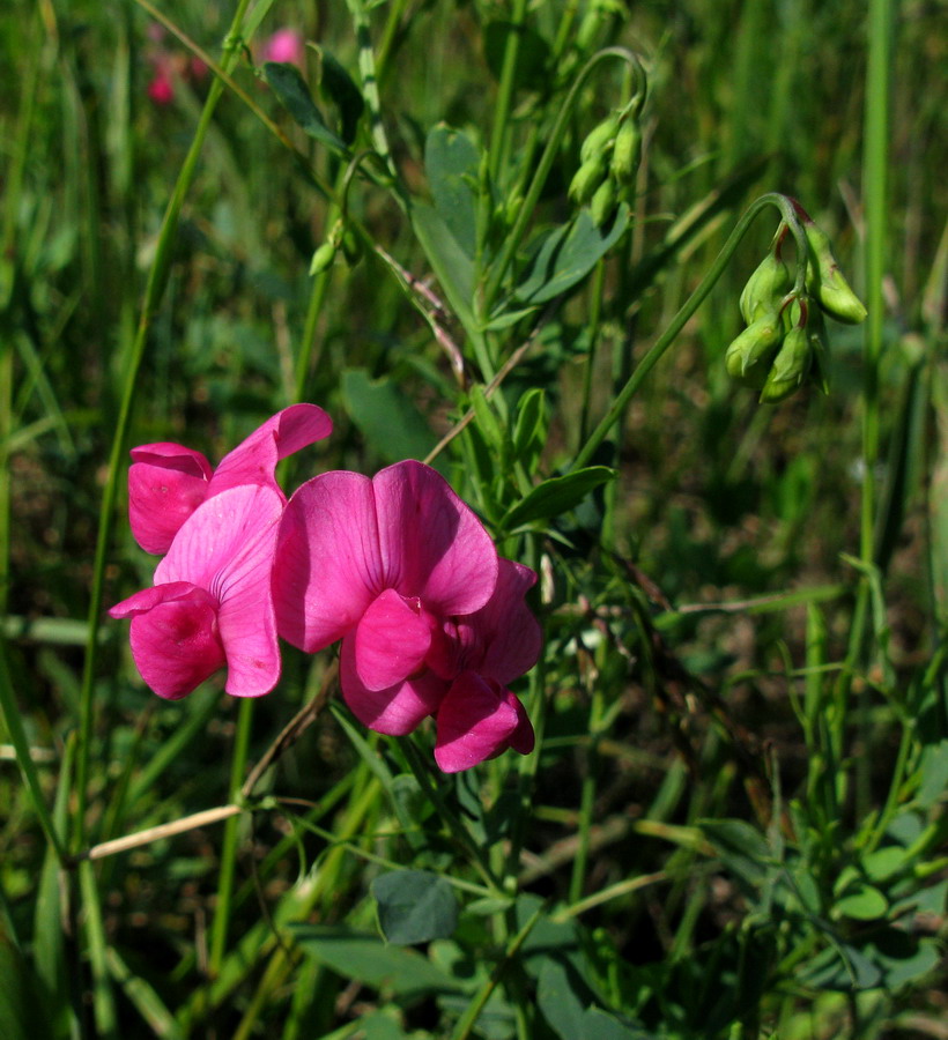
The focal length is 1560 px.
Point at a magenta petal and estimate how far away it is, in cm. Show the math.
Location: (236, 579)
Edge pixels: (222, 491), (252, 695)
Size in the image = sqrt((252 - 222)^2 + (695 - 491)^2) = 206 px
True size ≈ 1.7 cm
Distance from the camera = focal length * true size / size in the image = 1560 * 1.7 / 206 = 12.9 cm
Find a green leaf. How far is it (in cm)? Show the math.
Location: (372, 960)
Edge pixels: (289, 928), (463, 990)
Size in the image = sqrt((463 - 289)^2 + (990 - 928)^2) = 185 px
True size ≈ 2.0 cm
Distance from the camera = focal length * true size / size in the image = 1560 * 2.0 / 185 = 16.9 cm
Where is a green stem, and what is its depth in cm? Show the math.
Location: (229, 840)
Edge pixels: (213, 977), (247, 699)
Size in the image = sqrt((247 - 213)^2 + (977 - 699)^2) = 280 px
True size ≈ 3.3 cm
Distance from the camera = focal length * true size / size in the image = 1560 * 3.3 / 280 = 18.4 cm
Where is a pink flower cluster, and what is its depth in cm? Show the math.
Location: (331, 588)
Edge pixels: (130, 505), (528, 668)
Size in the image = sqrt((528 - 130)^2 + (668 - 505)^2) = 430 px
True size ≈ 3.5 cm
Distance from the camera = focal length * true size / size in the image = 1560 * 3.5 / 430 = 12.7 cm
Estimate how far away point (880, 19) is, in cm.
15.7
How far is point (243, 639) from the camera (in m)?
0.12
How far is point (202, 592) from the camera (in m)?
0.13
